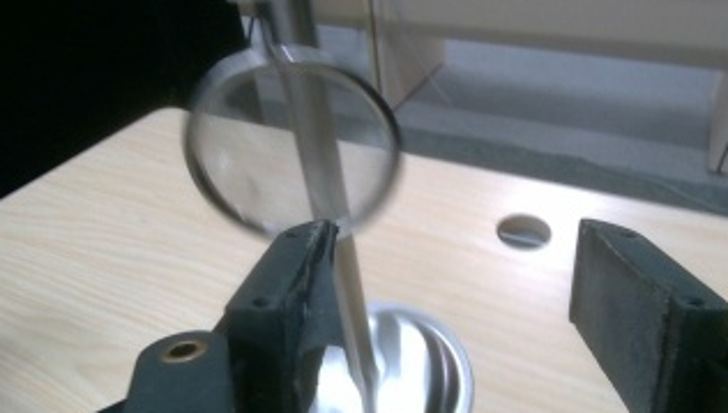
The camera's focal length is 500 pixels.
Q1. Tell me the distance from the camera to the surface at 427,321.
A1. 0.363 m

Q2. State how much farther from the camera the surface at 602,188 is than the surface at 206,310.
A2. 1.119 m

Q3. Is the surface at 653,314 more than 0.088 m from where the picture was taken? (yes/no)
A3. no

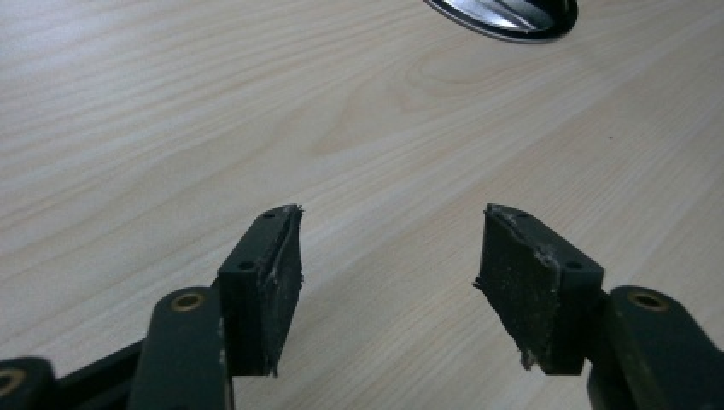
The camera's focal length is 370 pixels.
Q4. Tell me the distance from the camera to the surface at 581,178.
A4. 0.200 m

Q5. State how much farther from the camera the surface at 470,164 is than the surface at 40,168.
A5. 0.050 m

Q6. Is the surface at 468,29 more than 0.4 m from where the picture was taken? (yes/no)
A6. no

